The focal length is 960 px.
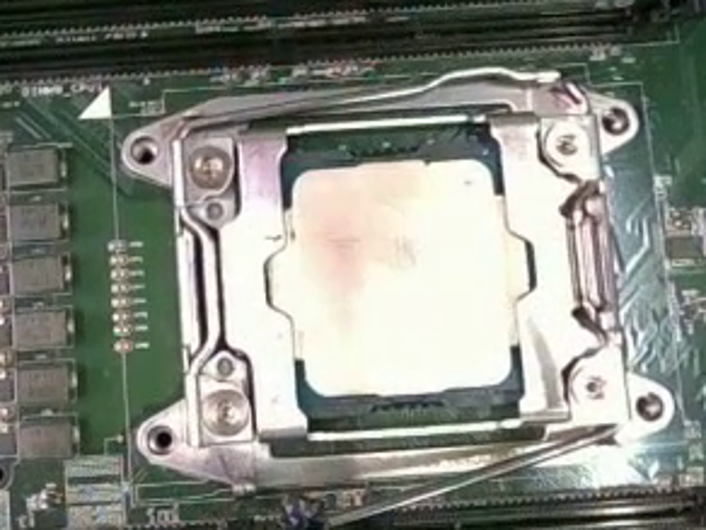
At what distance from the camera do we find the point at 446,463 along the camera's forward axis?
0.628ft

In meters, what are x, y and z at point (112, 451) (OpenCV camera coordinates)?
(-0.046, 0.036, 0.184)

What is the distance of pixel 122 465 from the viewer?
18.4cm

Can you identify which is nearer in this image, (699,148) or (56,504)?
(56,504)

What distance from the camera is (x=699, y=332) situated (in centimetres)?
20.2

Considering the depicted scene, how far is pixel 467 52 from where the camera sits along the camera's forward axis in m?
0.197

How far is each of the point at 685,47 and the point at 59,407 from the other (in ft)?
0.478

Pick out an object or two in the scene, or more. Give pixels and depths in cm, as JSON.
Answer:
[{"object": "cpu", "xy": [390, 274], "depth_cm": 18.6}]

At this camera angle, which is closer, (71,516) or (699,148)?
(71,516)

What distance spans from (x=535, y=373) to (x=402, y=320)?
1.06 inches

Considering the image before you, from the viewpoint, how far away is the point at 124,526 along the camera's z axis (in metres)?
0.183

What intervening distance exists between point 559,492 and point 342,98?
0.087 m

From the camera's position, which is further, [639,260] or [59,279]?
[639,260]

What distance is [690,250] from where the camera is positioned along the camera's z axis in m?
0.203

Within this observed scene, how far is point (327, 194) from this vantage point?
185 millimetres

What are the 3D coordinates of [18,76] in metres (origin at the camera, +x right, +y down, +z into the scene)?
(-0.066, -0.037, 0.182)

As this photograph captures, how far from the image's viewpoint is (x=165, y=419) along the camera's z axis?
0.184m

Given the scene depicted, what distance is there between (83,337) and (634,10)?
0.418ft
